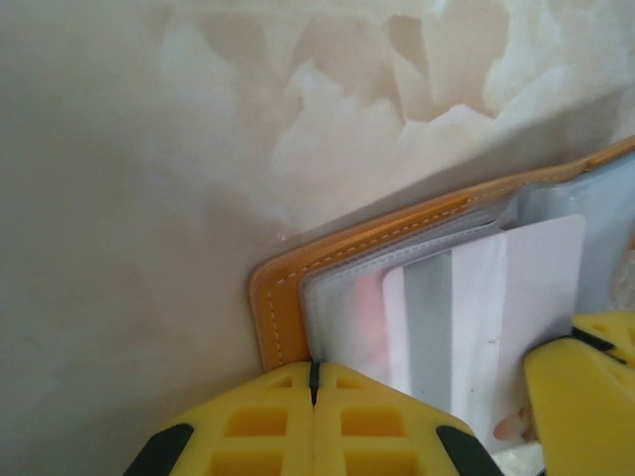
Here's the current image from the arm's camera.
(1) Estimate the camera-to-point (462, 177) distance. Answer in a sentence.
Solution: The z-distance from the camera to point (462, 177) is 104 mm.
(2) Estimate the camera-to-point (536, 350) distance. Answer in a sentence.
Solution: The z-distance from the camera to point (536, 350) is 109 mm.
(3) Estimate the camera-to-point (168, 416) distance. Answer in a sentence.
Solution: The z-distance from the camera to point (168, 416) is 78 mm.
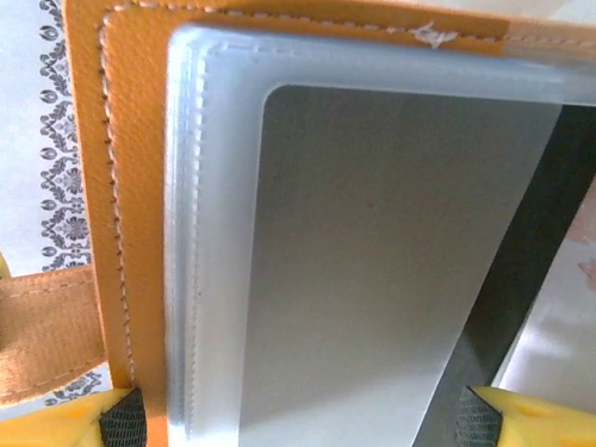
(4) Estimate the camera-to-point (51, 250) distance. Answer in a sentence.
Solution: The z-distance from the camera to point (51, 250) is 535 mm.
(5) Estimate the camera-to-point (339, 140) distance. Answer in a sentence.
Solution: The z-distance from the camera to point (339, 140) is 67 mm.
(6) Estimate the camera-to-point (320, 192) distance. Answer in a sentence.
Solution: The z-distance from the camera to point (320, 192) is 71 mm.
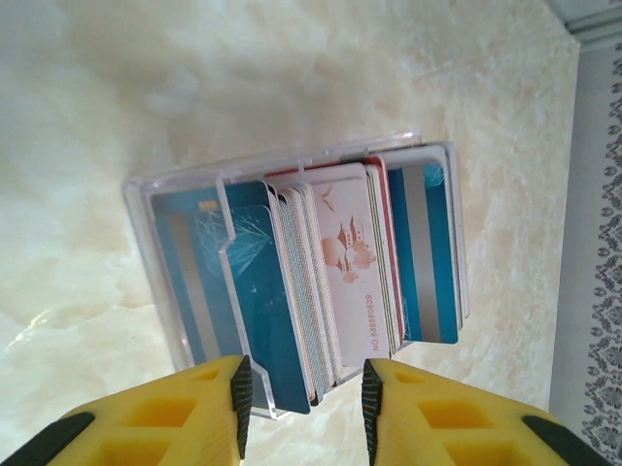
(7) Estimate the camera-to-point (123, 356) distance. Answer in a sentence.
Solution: The z-distance from the camera to point (123, 356) is 158 mm.
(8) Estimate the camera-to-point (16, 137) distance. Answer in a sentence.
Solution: The z-distance from the camera to point (16, 137) is 129 mm.
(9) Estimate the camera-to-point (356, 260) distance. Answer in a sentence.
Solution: The z-distance from the camera to point (356, 260) is 159 mm.
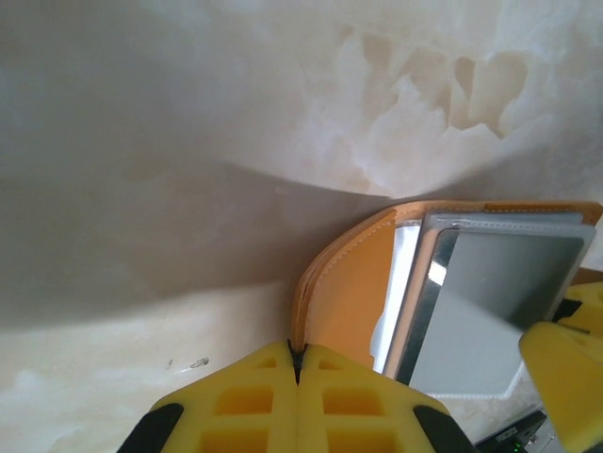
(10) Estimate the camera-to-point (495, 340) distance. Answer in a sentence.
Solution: The z-distance from the camera to point (495, 340) is 157 mm.
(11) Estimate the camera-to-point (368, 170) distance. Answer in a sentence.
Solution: The z-distance from the camera to point (368, 170) is 112 mm.
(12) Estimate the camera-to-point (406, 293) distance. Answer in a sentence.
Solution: The z-distance from the camera to point (406, 293) is 141 mm.
